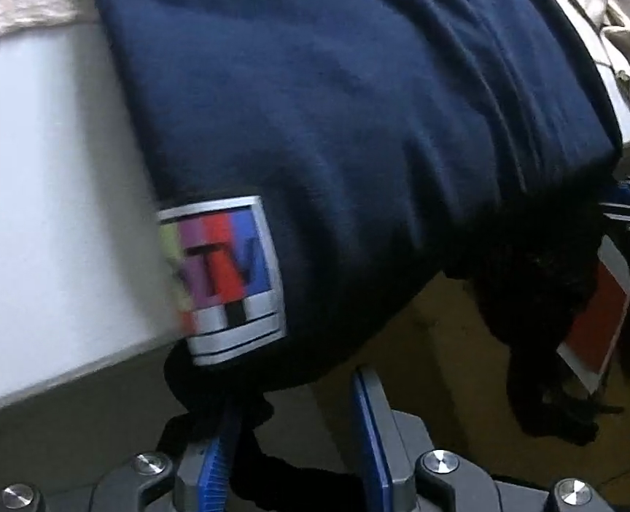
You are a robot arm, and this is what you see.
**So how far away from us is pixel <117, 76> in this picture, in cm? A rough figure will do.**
9

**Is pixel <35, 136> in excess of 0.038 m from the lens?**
Yes

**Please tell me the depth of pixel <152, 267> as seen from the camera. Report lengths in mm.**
81

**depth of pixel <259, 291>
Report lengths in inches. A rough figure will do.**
3

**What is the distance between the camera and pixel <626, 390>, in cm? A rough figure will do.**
91

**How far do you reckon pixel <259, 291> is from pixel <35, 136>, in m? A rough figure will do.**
0.06

